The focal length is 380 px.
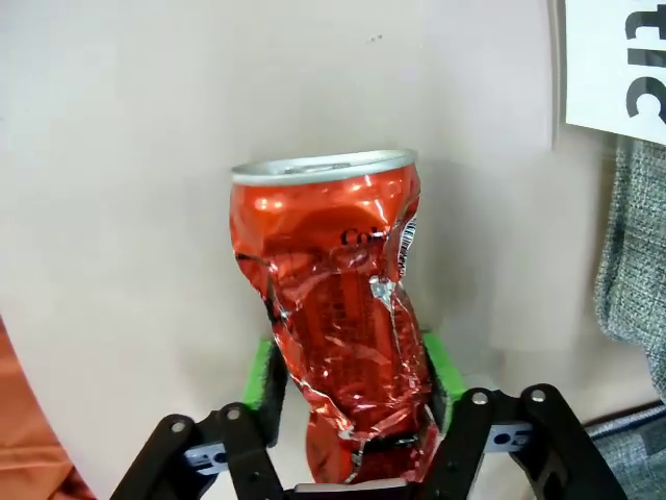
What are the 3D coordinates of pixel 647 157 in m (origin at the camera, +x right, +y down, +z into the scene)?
(0.106, -0.033, 0.092)

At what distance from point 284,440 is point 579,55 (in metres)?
0.207

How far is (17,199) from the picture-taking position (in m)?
0.137

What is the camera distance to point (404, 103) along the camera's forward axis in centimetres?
11.7

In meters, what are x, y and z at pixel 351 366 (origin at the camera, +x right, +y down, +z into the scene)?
(0.005, 0.031, 0.103)

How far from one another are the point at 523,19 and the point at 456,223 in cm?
8.0

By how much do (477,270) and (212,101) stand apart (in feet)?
0.375

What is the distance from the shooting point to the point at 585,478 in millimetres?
62

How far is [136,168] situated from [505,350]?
168 millimetres

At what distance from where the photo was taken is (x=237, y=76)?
117 millimetres

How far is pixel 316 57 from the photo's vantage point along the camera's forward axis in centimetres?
11.3

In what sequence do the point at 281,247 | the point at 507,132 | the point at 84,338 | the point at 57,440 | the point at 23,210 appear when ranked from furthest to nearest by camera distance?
1. the point at 57,440
2. the point at 84,338
3. the point at 23,210
4. the point at 507,132
5. the point at 281,247

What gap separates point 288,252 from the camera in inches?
3.56

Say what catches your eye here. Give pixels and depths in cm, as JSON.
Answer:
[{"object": "red can", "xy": [343, 311], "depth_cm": 9.8}]

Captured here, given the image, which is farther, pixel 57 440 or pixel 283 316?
pixel 57 440

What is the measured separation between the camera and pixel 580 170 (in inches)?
4.67

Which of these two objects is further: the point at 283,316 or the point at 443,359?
the point at 443,359

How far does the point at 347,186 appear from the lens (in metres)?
0.084
